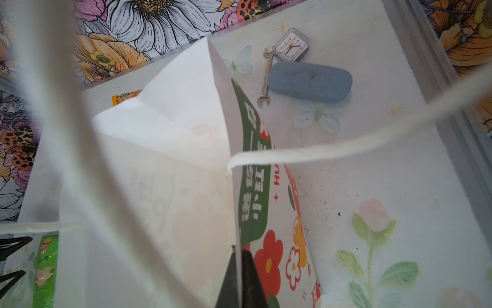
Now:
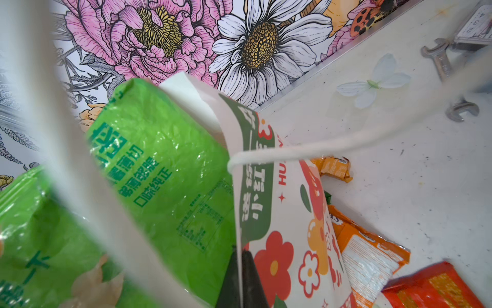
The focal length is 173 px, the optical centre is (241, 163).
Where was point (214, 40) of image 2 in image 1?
out of view
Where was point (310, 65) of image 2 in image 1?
[206, 31]
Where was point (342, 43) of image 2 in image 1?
[232, 21]
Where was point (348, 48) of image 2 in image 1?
[236, 28]
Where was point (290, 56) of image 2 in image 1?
[185, 14]
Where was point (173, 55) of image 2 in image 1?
out of view
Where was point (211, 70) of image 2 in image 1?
out of view
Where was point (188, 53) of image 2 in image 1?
out of view
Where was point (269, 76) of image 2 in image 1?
[167, 27]
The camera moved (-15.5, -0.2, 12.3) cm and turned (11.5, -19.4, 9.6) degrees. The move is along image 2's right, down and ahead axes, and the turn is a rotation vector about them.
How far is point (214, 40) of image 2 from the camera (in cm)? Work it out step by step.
Same point in image 1: out of view, so can't triangulate
Estimated depth: about 39.6 cm
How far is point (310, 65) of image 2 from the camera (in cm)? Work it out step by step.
Same point in image 1: (206, 31)
Lens distortion: small, but non-square pixels can throw off triangulation
Estimated depth: about 46.8 cm
